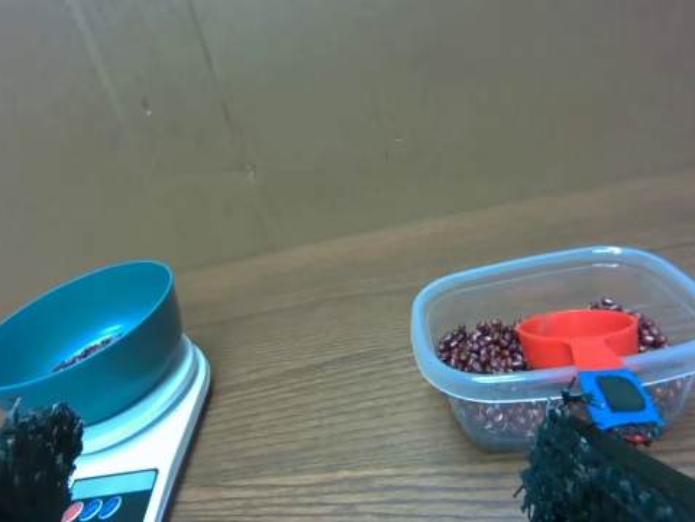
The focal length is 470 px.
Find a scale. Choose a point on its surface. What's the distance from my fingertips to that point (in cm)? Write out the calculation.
Where the fingertips would meet: pixel (309, 432), depth: about 9.5 cm
Scale: pixel (135, 444), depth: about 34.4 cm
Ahead = object depth - fingertip depth = 34.4 - 9.5 = 24.9 cm
Right of the fingertips: about -12.9 cm
Down from the fingertips: about 10.1 cm
Straight-line distance = sqrt(ahead^2 + right^2 + down^2) = sqrt(24.9^2 + (-12.9)^2 + 10.1^2) = 29.8 cm
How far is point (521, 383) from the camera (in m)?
0.235
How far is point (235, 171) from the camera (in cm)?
60.7
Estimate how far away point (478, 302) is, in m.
0.334
